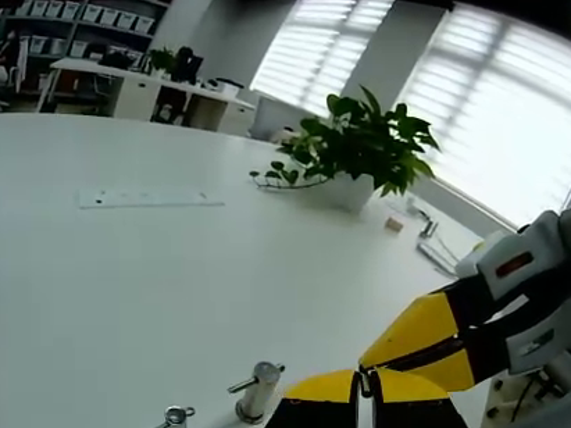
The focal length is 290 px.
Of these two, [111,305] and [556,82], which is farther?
[556,82]

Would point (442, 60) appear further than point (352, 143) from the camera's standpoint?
Yes

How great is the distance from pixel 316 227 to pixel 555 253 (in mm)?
554

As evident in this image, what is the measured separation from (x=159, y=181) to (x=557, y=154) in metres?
2.57

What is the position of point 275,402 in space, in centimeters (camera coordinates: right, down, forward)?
(-1.8, 16.8, 23.0)

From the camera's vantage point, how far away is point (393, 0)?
260.7cm

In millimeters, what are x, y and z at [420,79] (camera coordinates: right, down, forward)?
(1179, -1303, 2363)

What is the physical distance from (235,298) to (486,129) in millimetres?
2467

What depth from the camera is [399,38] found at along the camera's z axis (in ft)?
8.12

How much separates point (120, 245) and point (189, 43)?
5378 mm

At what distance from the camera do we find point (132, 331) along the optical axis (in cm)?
24.4

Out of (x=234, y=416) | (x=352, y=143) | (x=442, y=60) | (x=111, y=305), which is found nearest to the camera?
(x=234, y=416)

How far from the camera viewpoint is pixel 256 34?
4235 millimetres

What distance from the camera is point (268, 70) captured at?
153.63 inches

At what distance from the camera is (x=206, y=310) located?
0.31 meters

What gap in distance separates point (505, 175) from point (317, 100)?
2187 millimetres

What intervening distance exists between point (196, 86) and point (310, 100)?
4.420ft

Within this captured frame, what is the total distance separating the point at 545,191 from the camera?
1626 millimetres

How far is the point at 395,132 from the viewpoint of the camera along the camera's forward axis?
32.16 inches

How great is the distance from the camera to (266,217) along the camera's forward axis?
602 mm

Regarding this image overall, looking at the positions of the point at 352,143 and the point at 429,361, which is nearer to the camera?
the point at 429,361

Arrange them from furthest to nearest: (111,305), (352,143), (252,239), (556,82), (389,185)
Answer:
(556,82) > (389,185) > (352,143) > (252,239) > (111,305)

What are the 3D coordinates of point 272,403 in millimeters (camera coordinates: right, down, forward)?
(-21, 168, 228)
